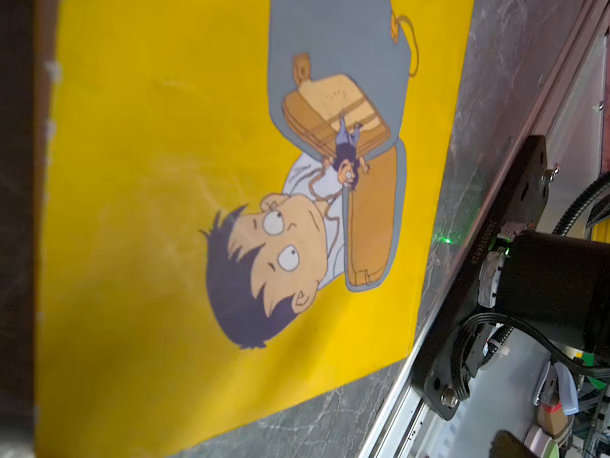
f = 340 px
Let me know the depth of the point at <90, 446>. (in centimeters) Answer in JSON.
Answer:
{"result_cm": 8.3}
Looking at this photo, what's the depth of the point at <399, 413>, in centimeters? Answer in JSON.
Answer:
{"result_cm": 19.3}
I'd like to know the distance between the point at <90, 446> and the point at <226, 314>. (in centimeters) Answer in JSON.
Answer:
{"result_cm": 4.4}
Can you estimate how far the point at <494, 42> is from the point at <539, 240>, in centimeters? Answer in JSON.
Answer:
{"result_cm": 11.2}
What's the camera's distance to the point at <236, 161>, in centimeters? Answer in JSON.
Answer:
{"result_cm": 9.8}
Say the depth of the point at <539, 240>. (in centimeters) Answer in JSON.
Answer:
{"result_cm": 20.6}
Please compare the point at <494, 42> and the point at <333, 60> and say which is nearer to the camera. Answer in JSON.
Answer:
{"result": "point at <333, 60>"}
